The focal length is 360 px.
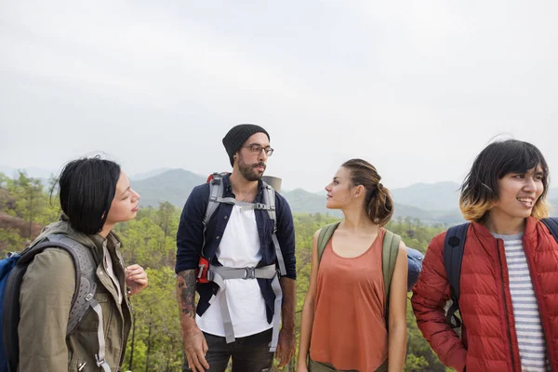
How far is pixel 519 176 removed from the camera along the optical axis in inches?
86.5

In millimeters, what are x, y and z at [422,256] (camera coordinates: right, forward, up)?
(1151, 2855, -562)

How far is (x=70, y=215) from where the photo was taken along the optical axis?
2074 millimetres

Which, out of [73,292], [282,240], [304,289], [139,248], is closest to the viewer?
[73,292]

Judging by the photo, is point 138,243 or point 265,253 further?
point 138,243

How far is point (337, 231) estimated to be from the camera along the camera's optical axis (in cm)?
301

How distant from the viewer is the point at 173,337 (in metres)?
24.7

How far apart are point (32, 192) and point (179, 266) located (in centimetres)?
3715

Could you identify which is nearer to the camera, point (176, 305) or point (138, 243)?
point (176, 305)

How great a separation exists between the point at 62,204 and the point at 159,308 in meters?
24.8

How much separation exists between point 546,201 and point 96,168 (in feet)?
9.40

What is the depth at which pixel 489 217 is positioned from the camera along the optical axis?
2393mm

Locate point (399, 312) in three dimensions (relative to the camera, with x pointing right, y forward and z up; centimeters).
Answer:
(88, 260, -93)

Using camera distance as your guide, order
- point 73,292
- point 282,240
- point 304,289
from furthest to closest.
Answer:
point 304,289
point 282,240
point 73,292

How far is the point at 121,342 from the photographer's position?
2.29 m

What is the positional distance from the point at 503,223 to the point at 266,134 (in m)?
2.08

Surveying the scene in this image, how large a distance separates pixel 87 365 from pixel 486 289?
2372mm

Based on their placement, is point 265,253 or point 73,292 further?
point 265,253

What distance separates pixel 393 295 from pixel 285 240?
113cm

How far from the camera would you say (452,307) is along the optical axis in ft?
7.84

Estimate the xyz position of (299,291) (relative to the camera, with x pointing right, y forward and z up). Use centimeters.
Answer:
(133, 2273, -673)

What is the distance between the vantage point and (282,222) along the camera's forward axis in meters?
3.36

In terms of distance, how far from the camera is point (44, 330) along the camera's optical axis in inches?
66.9
